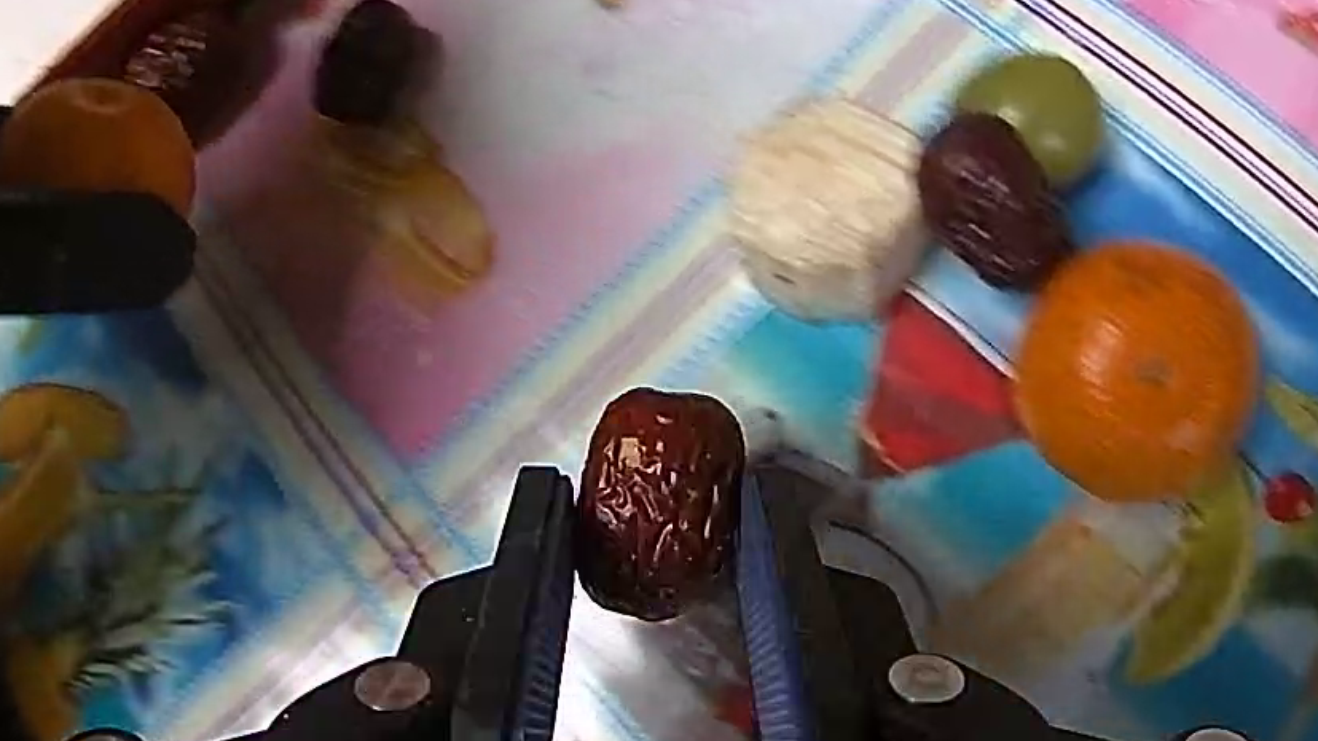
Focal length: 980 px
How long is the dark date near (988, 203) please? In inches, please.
Approx. 1.0 inches.
